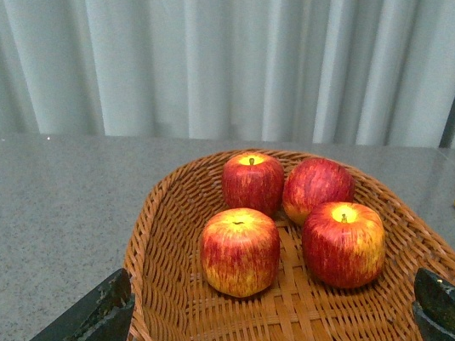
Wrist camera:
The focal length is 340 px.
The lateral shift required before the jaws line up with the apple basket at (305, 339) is 42 mm to the right.
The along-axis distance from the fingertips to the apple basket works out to 86 mm.
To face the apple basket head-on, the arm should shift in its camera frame down.
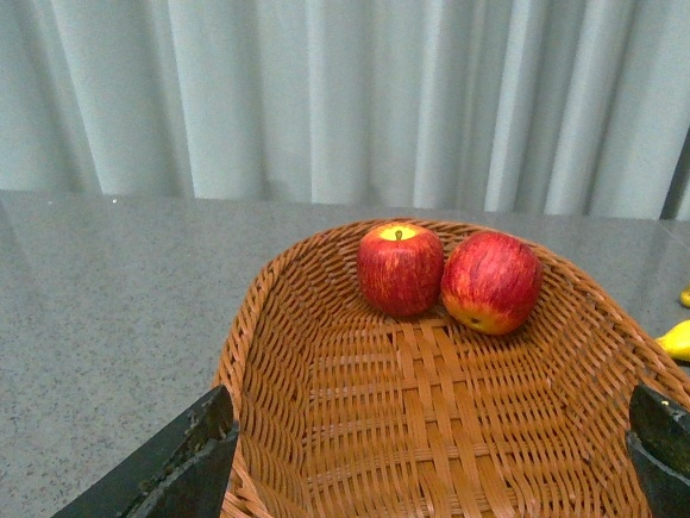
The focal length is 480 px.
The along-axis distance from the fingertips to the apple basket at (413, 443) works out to 115 mm.
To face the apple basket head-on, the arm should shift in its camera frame down.
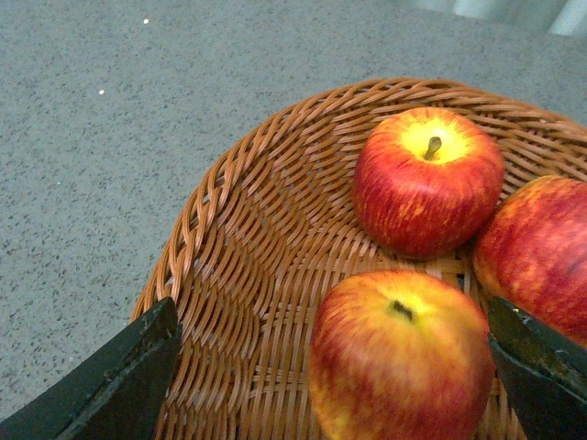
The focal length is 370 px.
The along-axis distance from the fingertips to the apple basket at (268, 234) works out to 89 mm.
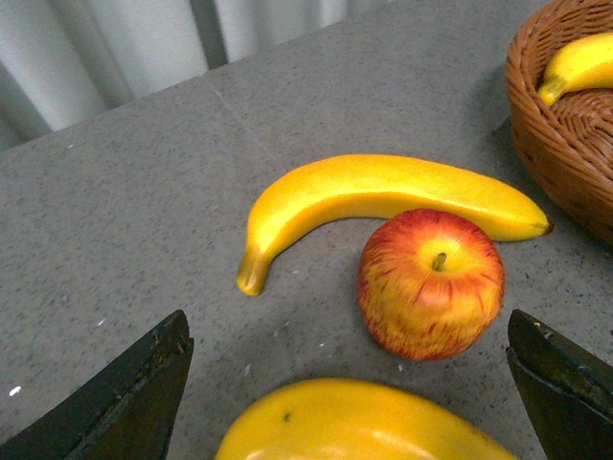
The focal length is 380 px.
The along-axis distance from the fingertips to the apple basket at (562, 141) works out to 133 mm.
